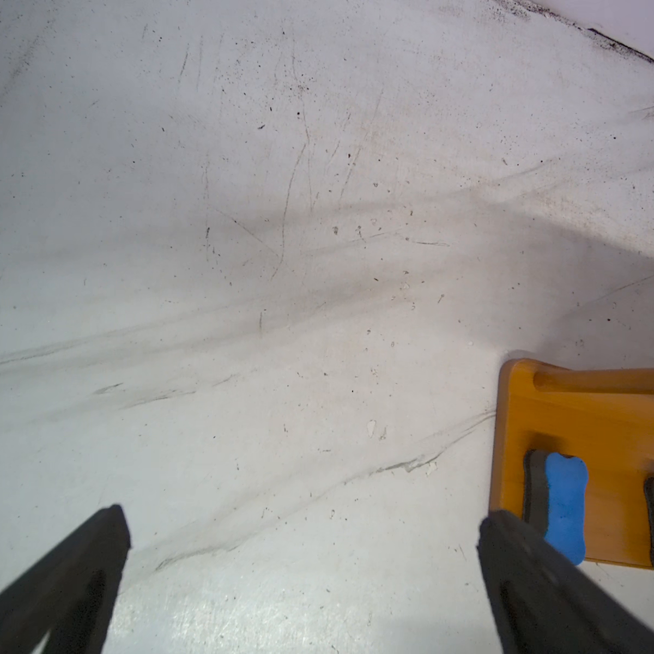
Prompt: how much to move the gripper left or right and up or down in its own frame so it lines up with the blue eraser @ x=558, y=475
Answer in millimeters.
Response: Right: 181mm / down: 124mm.

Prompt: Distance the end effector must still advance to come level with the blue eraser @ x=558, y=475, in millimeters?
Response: 127mm.

